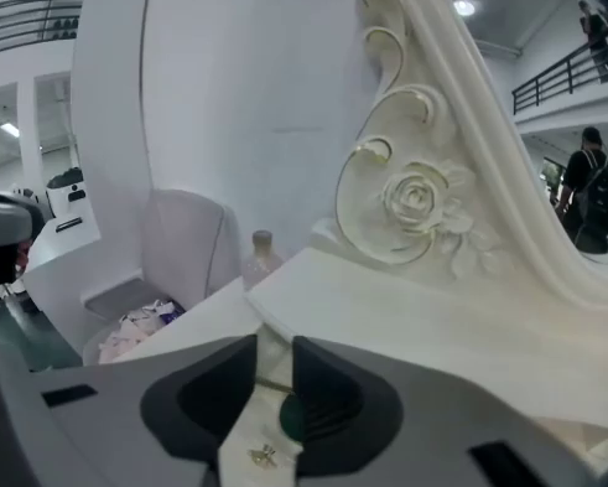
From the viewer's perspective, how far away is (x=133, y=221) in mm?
530

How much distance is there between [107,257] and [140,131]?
1.614ft

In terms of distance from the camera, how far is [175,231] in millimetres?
471

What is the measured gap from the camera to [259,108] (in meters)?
0.26

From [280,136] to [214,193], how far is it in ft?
0.71

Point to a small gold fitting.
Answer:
[261, 456]

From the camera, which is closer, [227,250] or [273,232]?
[273,232]

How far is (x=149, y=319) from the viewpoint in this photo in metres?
0.48

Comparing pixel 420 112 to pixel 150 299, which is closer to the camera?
pixel 420 112

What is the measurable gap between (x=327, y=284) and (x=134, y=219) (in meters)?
0.76

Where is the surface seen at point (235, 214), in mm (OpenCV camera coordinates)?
(-145, -62, 379)

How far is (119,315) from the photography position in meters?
0.47

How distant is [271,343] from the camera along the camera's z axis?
0.19 m

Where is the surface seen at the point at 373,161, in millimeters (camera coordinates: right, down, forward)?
(74, -84, 185)

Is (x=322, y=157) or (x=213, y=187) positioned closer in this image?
(x=322, y=157)

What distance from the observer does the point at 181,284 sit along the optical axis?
0.49 m

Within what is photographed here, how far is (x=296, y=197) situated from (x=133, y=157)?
66.1 cm

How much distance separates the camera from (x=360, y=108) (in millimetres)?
200
